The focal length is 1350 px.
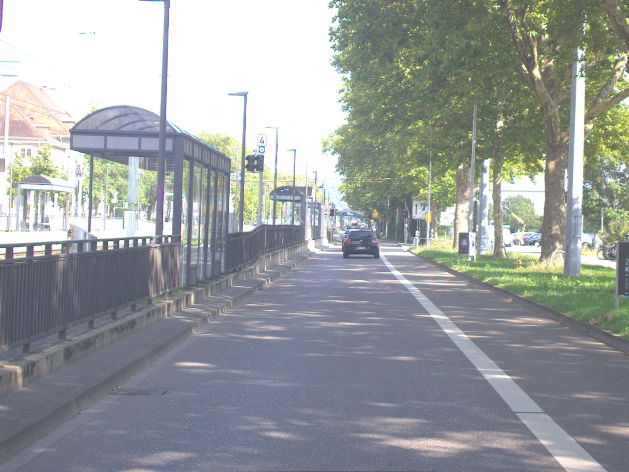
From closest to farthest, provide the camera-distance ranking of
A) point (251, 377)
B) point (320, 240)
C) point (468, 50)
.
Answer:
point (251, 377)
point (468, 50)
point (320, 240)

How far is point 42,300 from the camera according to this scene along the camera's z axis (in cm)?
1171

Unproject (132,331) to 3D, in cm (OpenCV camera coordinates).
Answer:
(-209, 109, 1548)

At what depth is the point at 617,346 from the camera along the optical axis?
17544 millimetres

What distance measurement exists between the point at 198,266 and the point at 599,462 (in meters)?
14.5

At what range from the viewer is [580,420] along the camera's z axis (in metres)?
10.9

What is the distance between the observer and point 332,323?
2124cm

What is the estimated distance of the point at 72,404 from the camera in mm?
10618

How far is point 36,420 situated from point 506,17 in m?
33.2

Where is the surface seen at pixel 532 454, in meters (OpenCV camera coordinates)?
(1.49, 1.48, 9.21)

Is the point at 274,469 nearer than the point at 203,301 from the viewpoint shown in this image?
Yes

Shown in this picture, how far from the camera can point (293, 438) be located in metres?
9.77

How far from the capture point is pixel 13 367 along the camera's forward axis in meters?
11.1

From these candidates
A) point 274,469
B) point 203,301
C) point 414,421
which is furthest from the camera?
point 203,301

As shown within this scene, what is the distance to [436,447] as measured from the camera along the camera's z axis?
368 inches

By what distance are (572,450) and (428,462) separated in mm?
1148

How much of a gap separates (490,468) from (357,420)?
2300 mm

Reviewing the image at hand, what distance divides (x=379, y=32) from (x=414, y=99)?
3078 centimetres

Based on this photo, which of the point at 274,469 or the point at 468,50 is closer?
the point at 274,469

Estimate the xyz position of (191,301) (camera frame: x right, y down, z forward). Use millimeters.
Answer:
(-1917, 1013, 21012)

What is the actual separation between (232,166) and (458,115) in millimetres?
29377

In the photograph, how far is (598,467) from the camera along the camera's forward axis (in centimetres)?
851

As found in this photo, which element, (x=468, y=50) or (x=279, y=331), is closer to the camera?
(x=279, y=331)
